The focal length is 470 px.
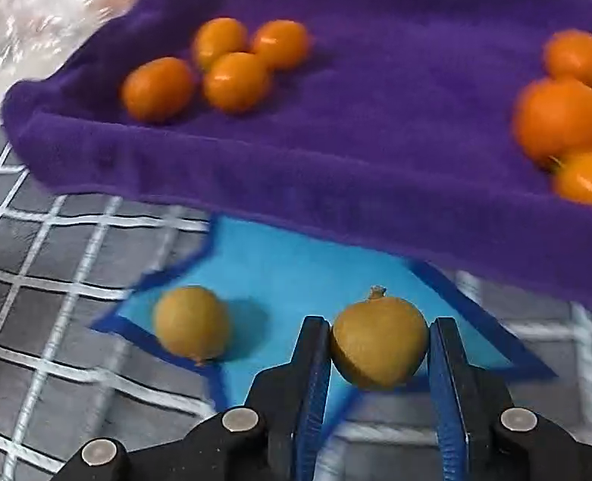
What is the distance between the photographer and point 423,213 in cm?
15.6

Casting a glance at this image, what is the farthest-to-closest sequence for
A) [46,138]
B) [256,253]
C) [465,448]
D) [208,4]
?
[208,4]
[46,138]
[256,253]
[465,448]

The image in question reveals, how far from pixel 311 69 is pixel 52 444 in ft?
0.770

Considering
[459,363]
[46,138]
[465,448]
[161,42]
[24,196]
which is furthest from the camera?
[161,42]

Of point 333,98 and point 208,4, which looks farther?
point 208,4

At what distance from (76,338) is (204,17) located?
25.0 cm

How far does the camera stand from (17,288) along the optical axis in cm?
20.4

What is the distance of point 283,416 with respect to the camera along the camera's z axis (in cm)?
8.2

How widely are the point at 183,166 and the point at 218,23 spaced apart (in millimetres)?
125

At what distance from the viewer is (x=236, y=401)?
0.499 feet

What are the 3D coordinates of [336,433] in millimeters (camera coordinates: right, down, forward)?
(11, 61, 139)

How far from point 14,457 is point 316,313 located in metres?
0.137

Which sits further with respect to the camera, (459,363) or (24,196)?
(24,196)

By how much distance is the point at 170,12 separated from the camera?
0.300 m

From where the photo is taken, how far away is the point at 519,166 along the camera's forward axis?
0.184 metres

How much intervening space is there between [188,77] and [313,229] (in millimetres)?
126

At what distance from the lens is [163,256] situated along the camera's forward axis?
0.198 metres

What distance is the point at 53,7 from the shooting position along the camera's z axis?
1.109 ft

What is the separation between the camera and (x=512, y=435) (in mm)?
68

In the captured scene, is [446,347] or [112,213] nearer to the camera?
[446,347]

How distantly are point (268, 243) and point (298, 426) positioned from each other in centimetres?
11.7

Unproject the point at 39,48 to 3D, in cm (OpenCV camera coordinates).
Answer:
(-22.9, -15.7, 33.6)

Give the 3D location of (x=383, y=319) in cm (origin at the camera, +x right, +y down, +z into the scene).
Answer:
(2.1, 2.0, 11.3)
